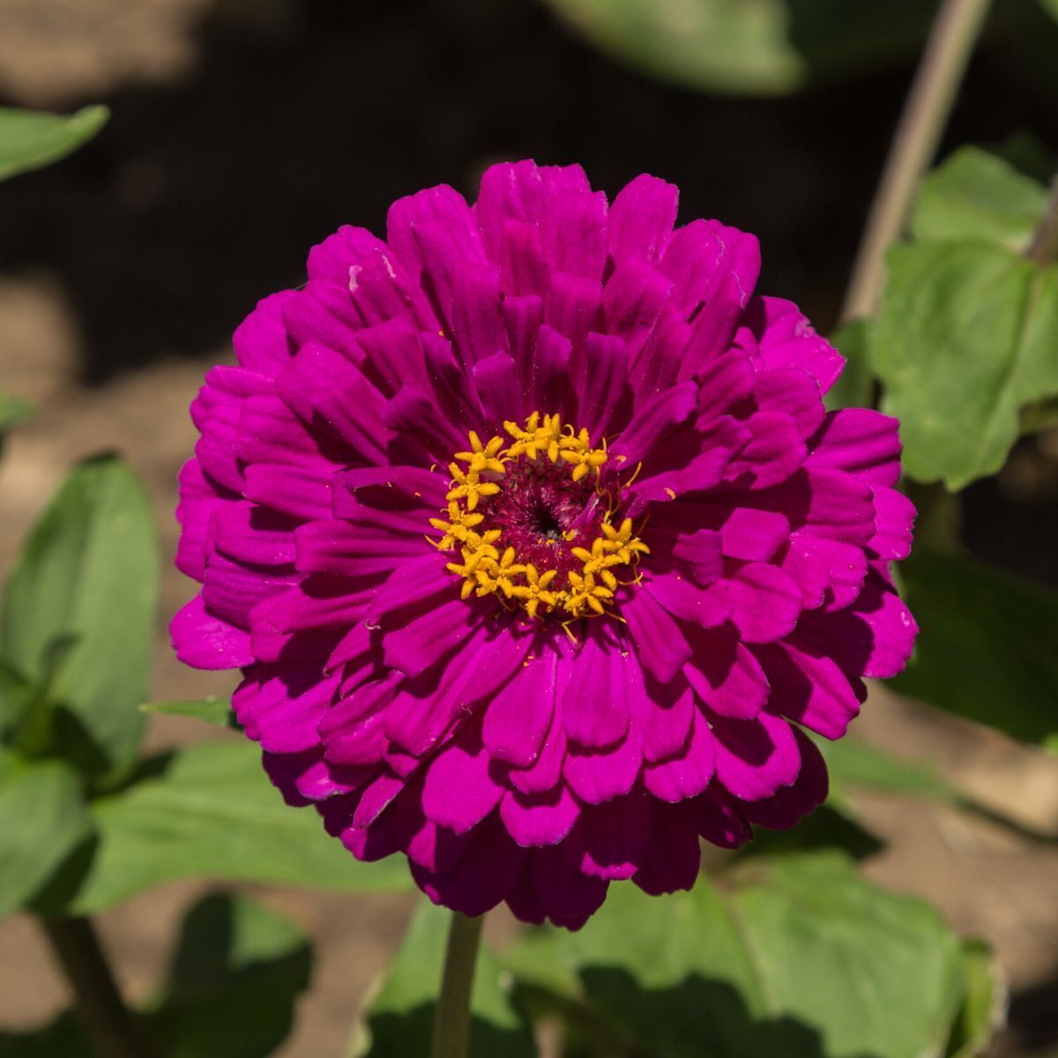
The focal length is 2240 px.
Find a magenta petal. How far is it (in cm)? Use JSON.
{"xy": [863, 633], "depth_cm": 25.3}
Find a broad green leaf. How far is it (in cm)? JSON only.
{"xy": [206, 836], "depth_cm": 34.0}
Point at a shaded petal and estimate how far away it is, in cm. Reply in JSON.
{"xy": [756, 756], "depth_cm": 24.9}
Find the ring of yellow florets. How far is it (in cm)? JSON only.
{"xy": [506, 560], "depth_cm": 26.8}
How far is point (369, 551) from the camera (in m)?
0.261
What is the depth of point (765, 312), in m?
0.265
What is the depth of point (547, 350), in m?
0.257
